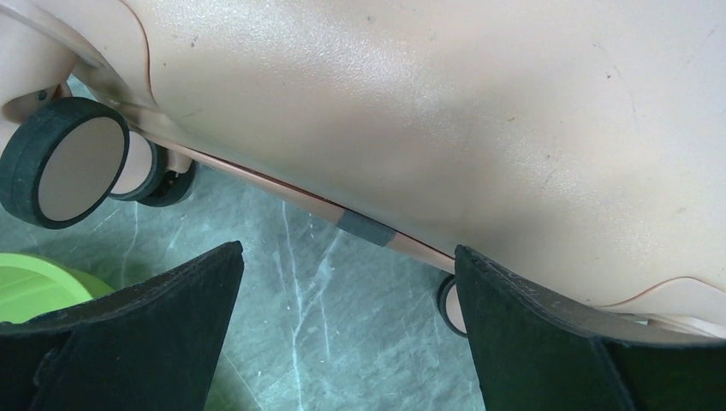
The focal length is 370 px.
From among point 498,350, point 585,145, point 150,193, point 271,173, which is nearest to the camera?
point 498,350

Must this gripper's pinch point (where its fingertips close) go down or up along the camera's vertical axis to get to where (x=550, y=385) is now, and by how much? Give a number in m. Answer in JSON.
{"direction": "down", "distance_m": 0.019}

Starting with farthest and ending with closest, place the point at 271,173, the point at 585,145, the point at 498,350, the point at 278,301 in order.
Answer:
the point at 278,301 > the point at 271,173 > the point at 585,145 > the point at 498,350

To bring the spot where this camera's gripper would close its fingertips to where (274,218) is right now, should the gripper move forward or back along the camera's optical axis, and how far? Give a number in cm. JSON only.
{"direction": "forward", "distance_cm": 17.9}

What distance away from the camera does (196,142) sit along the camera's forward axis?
0.169 meters

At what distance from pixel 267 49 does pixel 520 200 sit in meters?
0.099

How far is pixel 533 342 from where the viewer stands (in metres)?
0.082

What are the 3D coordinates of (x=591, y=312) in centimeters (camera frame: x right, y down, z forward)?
(5.2, 2.3, 8.2)

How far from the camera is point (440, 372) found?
0.351m

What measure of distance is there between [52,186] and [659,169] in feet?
0.711

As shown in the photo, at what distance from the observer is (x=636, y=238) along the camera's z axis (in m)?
0.130

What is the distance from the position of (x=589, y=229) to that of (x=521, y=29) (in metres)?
0.073

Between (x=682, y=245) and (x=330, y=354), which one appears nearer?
(x=682, y=245)

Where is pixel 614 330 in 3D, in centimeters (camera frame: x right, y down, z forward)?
(4.7, 2.3, 6.7)

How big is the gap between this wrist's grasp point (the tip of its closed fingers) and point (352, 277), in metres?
0.195

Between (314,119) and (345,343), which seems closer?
(314,119)

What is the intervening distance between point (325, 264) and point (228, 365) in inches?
4.77

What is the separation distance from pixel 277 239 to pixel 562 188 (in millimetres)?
251

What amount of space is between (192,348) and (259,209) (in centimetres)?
22.9

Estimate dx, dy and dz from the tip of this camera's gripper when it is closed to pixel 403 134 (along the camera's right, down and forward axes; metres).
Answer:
(0.020, -0.043, -0.023)

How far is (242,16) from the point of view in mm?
113

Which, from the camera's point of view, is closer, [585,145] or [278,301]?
[585,145]

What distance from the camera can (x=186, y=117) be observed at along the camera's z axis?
0.437 feet

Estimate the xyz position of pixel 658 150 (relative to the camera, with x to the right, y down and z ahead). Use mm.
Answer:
(102, -20, 126)

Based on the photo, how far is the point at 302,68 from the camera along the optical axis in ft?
0.388

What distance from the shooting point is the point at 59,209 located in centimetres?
14.4

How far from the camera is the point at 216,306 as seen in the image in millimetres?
123
